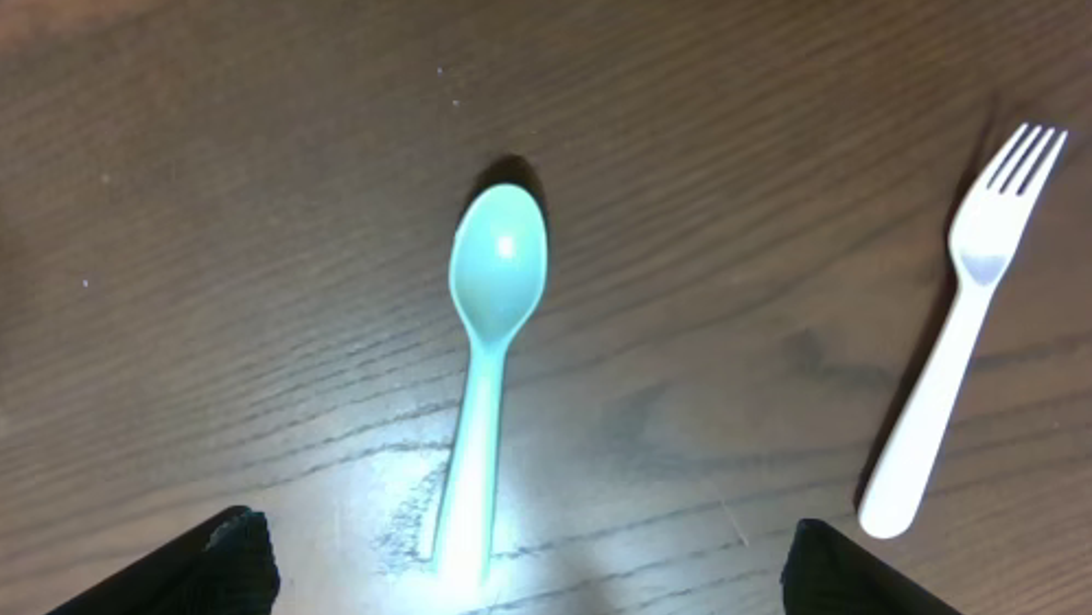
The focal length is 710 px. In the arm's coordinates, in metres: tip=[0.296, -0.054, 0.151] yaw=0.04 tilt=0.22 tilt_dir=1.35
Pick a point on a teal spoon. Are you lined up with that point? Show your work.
Teal spoon: pixel (497, 263)
Going straight down, the gripper lands at: (495, 318)
Error right in the image ≈ 0.001 m
Error up in the image ≈ 0.019 m
Image right, in the arm's axes = (cos(yaw), sin(yaw)) = (cos(0.04), sin(0.04)) = (0.999, 0.040)
Image up, in the arm's axes = (-sin(yaw), cos(yaw)) = (-0.040, 0.999)
Move = error right × image right + error up × image up = 0.001 × (0.999, 0.040) + 0.019 × (-0.040, 0.999) = (0.000, 0.019) m
Goal = tip + move = (0.296, -0.054) + (0.000, 0.019) = (0.296, -0.035) m
Length of the move = √(0.000² + 0.019²) = 0.019 m
Lined up (within 0.02 m)? 0.019 < 0.02, so yes
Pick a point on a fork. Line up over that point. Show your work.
Fork: pixel (994, 213)
Going straight down, the gripper lands at: (495, 318)
Error right in the image ≈ 0.173 m
Error up in the image ≈ 0.035 m
Image right, in the arm's axes = (cos(yaw), sin(yaw)) = (cos(0.04), sin(0.04)) = (0.999, 0.040)
Image up, in the arm's axes = (-sin(yaw), cos(yaw)) = (-0.040, 0.999)
Move = error right × image right + error up × image up = 0.173 × (0.999, 0.040) + 0.035 × (-0.040, 0.999) = (0.171, 0.042) m
Goal = tip + move = (0.296, -0.054) + (0.171, 0.042) = (0.467, -0.012) m
Length of the move = √(0.171² + 0.042²) = 0.176 m
Lined up before moving (within 0.02 m)? 0.176 ≥ 0.02, so no
